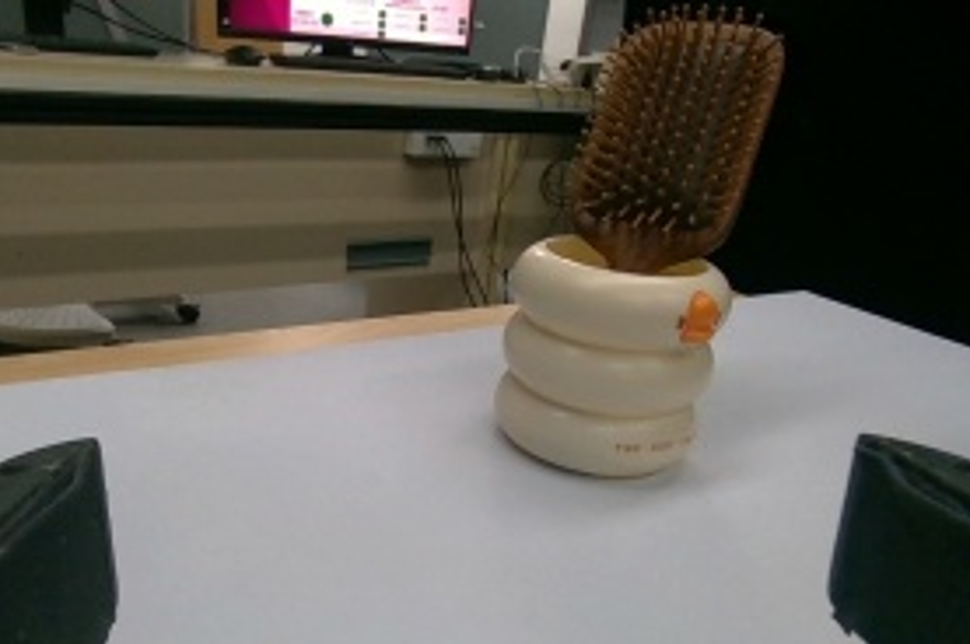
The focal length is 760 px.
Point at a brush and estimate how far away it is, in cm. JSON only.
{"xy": [691, 78], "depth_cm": 35.9}
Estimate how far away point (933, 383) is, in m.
0.52
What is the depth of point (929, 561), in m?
0.08
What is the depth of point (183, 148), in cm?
140.0
